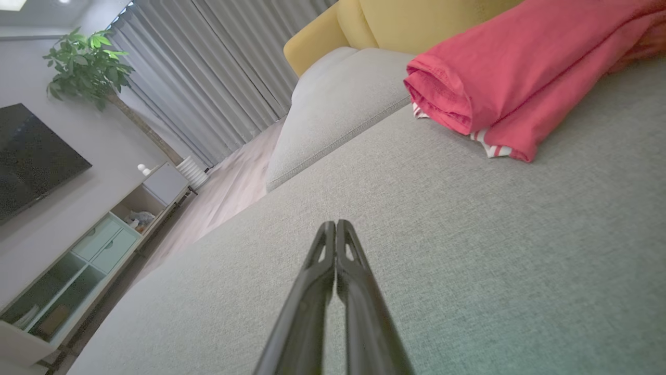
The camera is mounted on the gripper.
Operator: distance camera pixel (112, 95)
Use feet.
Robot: 8.9ft.
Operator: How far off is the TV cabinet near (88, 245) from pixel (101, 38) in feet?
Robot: 7.5ft.
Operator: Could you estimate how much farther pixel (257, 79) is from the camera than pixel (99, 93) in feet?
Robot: 2.4ft.
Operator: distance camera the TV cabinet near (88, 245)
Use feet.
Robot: 5.8ft.
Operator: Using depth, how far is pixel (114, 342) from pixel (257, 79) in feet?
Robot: 11.7ft.
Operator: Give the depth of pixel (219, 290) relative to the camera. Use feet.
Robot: 1.0ft.
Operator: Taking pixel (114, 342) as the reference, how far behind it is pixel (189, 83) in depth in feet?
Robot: 9.7ft.
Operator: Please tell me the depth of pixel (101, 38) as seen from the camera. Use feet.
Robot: 8.3ft.
